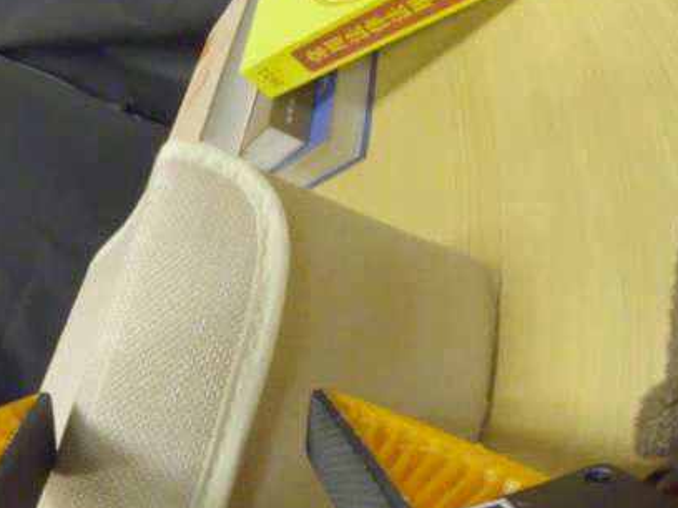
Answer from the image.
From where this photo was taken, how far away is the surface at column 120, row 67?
0.881 m

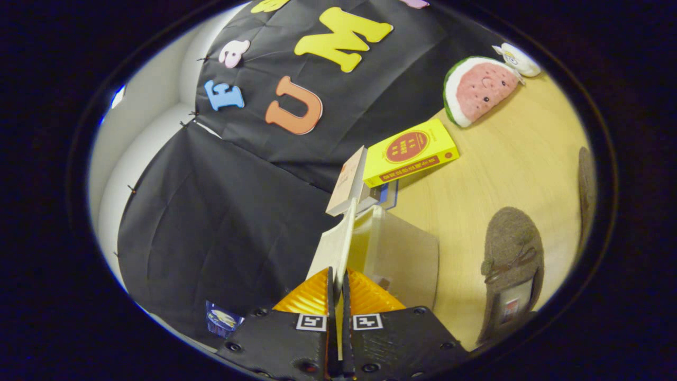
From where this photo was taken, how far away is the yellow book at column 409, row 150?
0.413 m

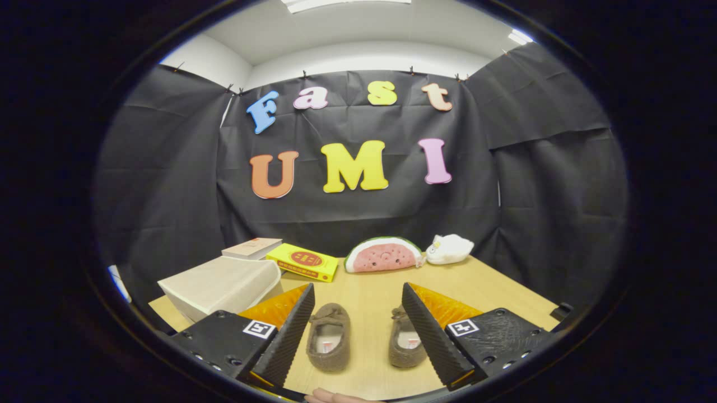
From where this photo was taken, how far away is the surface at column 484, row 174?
0.924 m

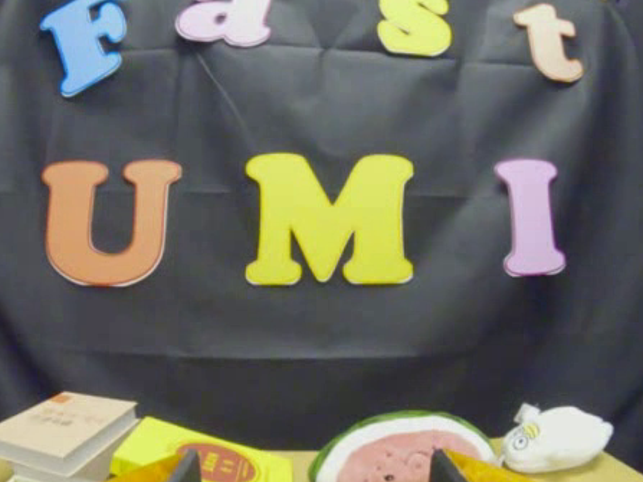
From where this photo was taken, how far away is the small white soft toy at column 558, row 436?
0.630 m

